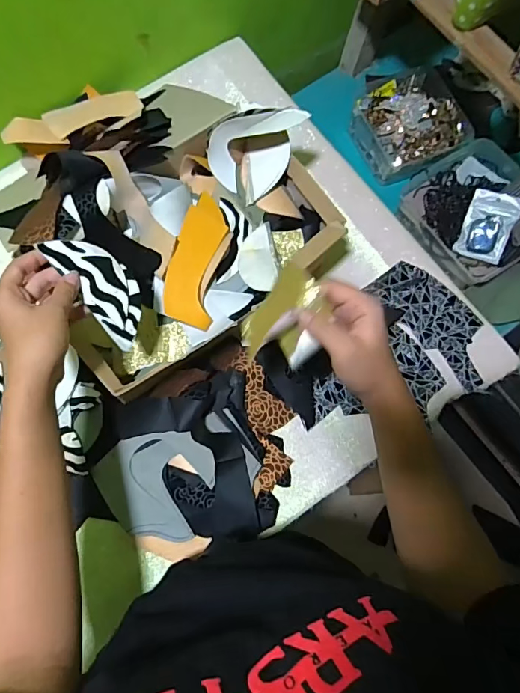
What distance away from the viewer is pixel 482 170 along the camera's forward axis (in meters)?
0.780

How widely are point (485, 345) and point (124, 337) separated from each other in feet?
1.485

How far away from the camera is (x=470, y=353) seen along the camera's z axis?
60.5 centimetres

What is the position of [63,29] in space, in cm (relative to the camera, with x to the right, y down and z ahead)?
(-22.8, -36.6, 52.2)

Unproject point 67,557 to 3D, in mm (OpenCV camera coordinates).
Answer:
(-145, 159, 325)

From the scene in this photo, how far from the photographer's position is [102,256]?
16.23 inches

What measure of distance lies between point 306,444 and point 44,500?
0.324 metres

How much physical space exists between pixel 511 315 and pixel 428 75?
1.380 ft

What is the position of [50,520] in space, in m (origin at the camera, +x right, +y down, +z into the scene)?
(-0.157, 0.130, 0.323)

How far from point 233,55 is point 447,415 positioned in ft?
3.472

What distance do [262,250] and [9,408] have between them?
32.2 cm

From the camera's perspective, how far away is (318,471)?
1.822ft

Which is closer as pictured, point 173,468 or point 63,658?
point 63,658

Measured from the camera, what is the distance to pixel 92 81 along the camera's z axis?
1.957 feet

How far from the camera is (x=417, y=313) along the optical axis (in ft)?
1.981

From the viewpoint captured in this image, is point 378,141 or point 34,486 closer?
point 34,486

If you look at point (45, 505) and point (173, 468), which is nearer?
point (45, 505)

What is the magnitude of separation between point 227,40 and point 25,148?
13.23 inches

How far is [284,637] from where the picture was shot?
21.8cm

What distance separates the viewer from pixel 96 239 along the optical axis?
1.652 feet

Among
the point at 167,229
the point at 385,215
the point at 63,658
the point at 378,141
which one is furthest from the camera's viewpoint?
the point at 378,141

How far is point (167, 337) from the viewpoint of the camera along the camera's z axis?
531mm

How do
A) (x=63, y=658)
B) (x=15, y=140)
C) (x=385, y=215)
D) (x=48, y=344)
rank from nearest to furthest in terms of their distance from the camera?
(x=63, y=658)
(x=48, y=344)
(x=15, y=140)
(x=385, y=215)
